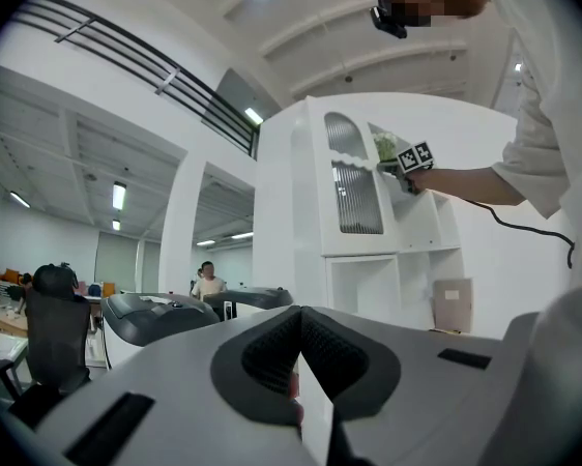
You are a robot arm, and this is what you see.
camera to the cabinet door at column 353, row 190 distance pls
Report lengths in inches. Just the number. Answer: 18.0
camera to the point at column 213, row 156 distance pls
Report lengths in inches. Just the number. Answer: 62.1
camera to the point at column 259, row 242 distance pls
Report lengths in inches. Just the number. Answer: 72.7
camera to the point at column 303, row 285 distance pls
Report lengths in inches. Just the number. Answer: 19.8
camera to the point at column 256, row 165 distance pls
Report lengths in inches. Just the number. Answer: 86.4
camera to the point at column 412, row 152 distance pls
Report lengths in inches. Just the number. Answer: 13.1
